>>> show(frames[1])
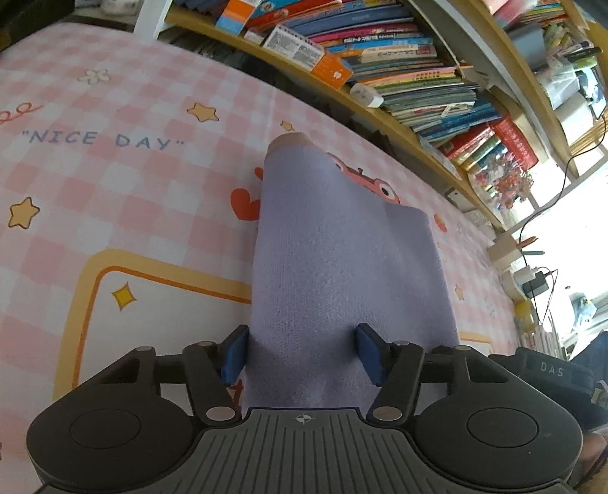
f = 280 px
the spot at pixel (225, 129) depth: 25.5 cm
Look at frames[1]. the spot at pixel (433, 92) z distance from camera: 43.5 cm
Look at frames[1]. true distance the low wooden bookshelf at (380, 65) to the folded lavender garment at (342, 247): 43.9 cm
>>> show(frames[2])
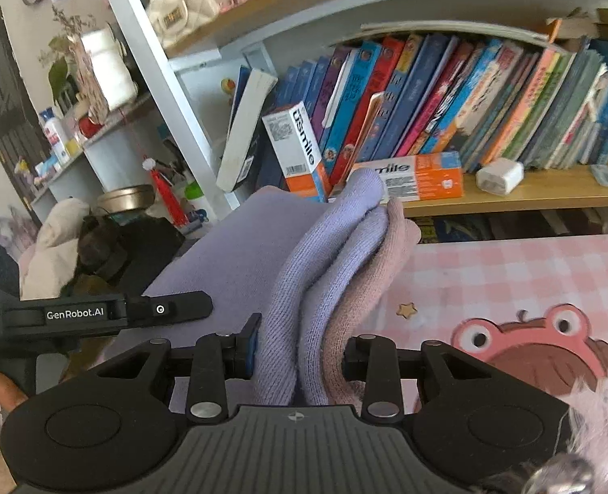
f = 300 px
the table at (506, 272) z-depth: 26.1 cm
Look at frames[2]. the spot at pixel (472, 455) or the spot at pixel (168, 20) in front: the spot at pixel (472, 455)
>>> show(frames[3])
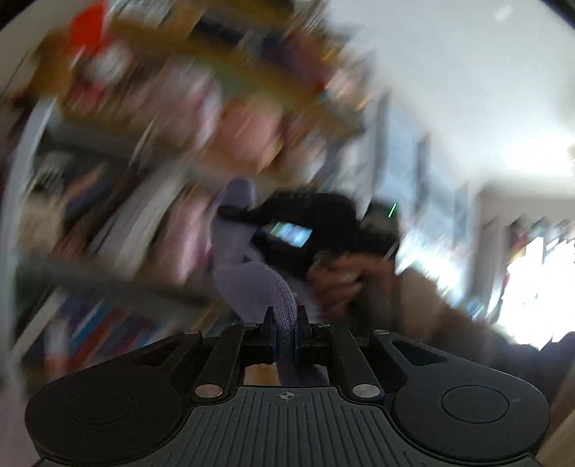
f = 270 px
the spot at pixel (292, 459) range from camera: 3.9 cm
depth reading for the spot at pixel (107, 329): 49.4 cm
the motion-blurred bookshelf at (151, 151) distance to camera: 47.9 cm
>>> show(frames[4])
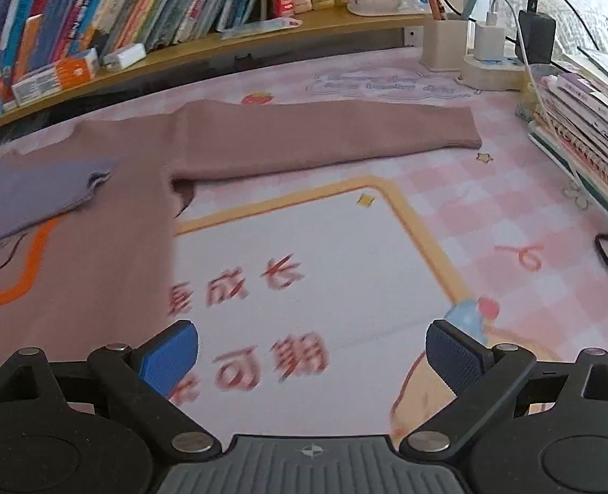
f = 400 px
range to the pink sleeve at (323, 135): 36.4 cm
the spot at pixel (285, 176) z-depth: 33.7 cm
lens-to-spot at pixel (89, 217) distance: 31.8 cm
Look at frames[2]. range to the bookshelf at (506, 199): 29.2 cm
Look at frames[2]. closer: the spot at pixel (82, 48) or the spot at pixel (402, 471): the spot at pixel (402, 471)
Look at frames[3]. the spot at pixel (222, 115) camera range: 55.8 cm
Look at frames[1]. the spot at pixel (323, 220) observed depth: 17.6 cm
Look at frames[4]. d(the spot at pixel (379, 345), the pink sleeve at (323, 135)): 21.8 cm
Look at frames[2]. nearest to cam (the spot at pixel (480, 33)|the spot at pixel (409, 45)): the spot at pixel (480, 33)
